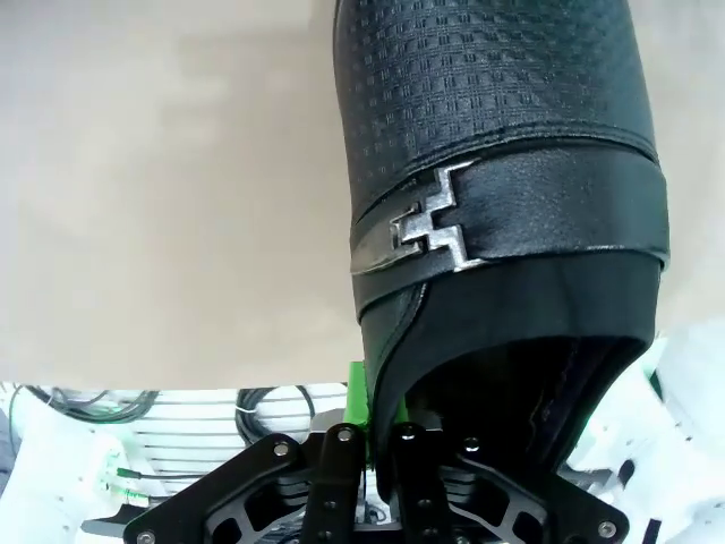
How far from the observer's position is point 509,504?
86 millimetres

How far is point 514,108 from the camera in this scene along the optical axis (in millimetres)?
76

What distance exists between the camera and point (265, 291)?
0.808ft

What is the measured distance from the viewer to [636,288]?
2.95 inches

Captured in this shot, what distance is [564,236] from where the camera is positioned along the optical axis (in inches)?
2.86

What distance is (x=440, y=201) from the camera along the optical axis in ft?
0.26

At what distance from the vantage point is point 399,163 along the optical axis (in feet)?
0.29

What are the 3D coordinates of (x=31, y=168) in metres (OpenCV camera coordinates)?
(-0.200, -0.065, 0.183)

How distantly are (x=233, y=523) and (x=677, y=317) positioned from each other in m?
0.42

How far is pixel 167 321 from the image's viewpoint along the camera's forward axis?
24.6 centimetres

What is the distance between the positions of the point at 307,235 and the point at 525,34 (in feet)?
0.57

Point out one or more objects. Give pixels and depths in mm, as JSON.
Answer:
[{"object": "metal buckle", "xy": [427, 221], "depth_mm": 81}]

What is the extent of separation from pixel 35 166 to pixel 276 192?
155 millimetres

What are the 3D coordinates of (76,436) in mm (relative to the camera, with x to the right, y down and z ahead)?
(-388, 217, 428)

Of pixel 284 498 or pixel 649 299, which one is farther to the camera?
pixel 284 498

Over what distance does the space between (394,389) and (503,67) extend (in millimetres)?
77

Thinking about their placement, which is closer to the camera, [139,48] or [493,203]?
[493,203]
